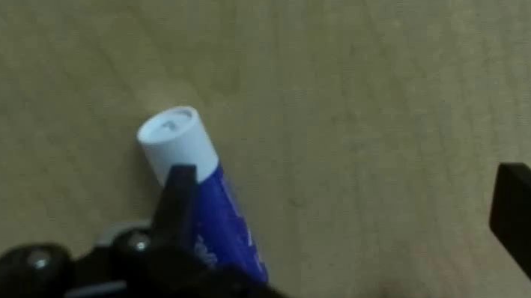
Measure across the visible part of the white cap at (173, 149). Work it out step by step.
Actual span: about 1.9 cm
Edge pixels: (149, 162), (207, 134)
Span in the image = sqrt((207 - 149)^2 + (162 - 134)^2) = 64 px
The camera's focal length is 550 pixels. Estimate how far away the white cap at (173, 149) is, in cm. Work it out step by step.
Depth = focal length * actual span / span in the image = 550 * 1.9 / 64 = 16.3 cm
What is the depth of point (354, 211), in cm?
20.0
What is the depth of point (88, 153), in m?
0.17
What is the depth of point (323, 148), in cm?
18.6
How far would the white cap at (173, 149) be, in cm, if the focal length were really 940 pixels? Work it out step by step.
Depth = focal length * actual span / span in the image = 940 * 1.9 / 64 = 27.9 cm
